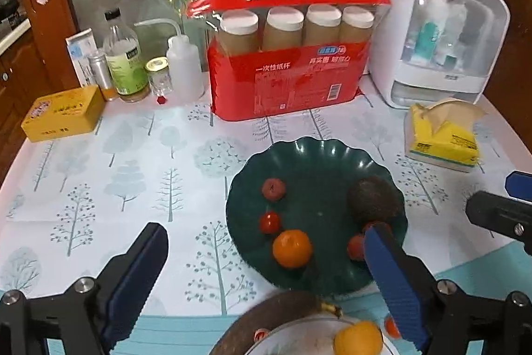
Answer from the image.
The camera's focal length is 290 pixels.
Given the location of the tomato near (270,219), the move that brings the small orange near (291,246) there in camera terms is 0.023 m left, 0.024 m up and 0.038 m forward.
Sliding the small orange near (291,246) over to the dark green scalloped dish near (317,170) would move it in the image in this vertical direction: up.
